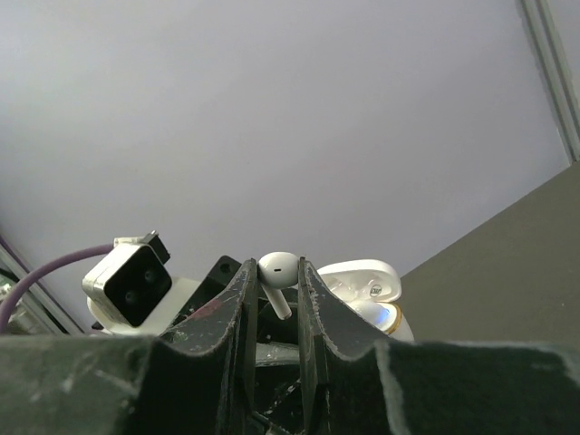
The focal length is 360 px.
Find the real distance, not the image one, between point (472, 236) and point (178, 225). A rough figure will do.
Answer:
541 millimetres
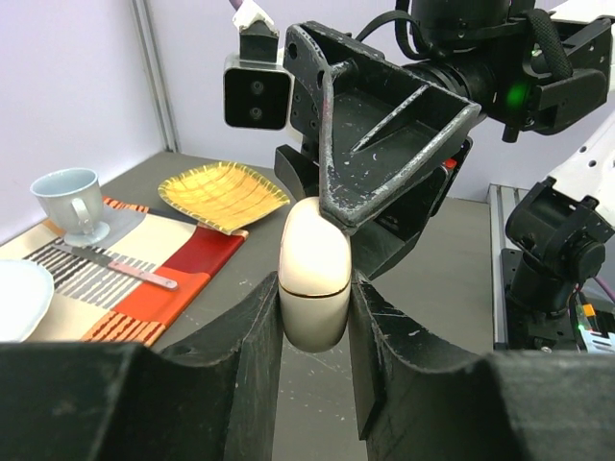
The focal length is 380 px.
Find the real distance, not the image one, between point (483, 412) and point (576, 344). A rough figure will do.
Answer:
472 millimetres
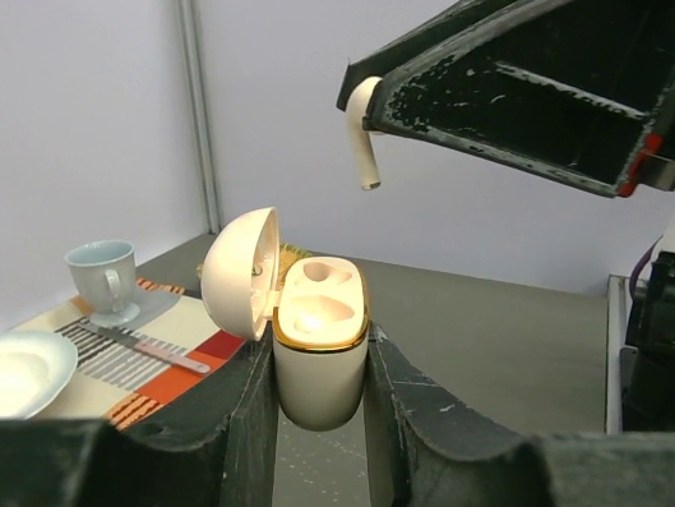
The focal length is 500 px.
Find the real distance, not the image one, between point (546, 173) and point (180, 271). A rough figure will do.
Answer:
745 millimetres
